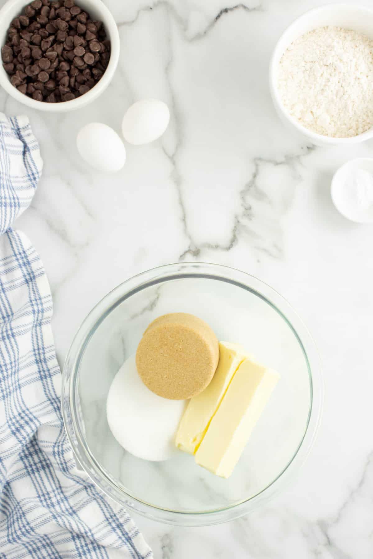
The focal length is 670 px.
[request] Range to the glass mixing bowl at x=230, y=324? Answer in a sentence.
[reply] Seen from the camera, the glass mixing bowl at x=230, y=324 lies at a depth of 690 millimetres.
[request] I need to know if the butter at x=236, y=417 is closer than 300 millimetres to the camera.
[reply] no
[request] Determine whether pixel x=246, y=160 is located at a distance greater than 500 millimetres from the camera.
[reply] yes
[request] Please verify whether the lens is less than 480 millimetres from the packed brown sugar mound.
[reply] no
